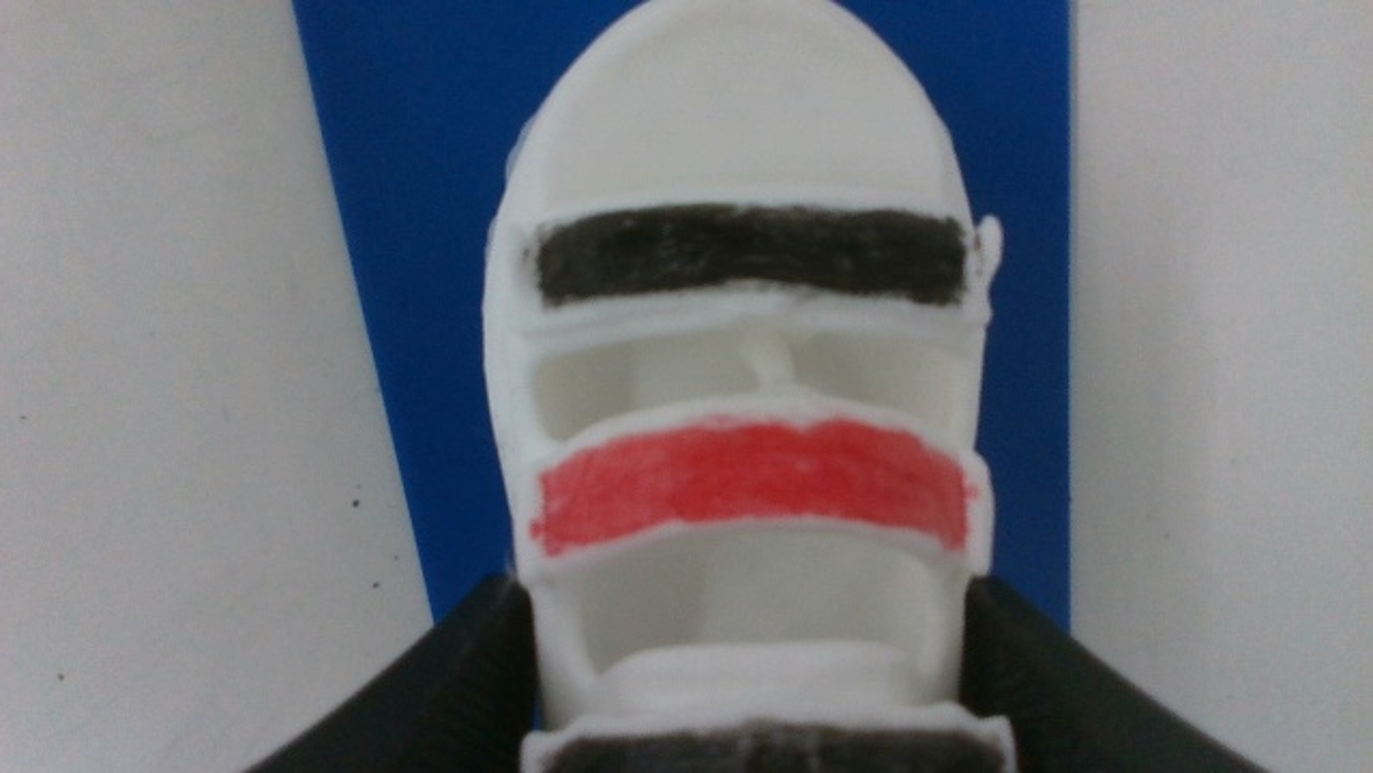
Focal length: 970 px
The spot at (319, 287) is 0.0 in above the table.
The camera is 6.0 in above the table.
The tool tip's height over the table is 1.9 in.
